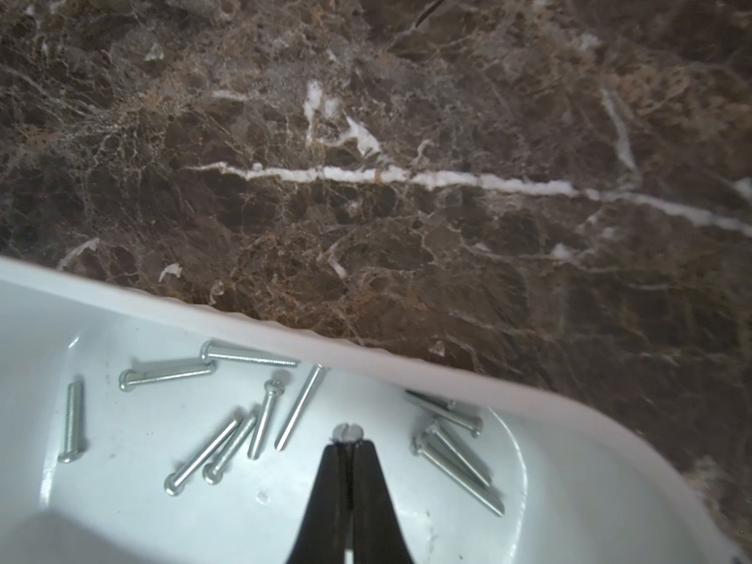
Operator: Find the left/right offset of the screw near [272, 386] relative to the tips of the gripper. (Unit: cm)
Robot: Left: 3.1 centimetres.
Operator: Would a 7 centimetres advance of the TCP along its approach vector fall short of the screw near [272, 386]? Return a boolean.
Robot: False
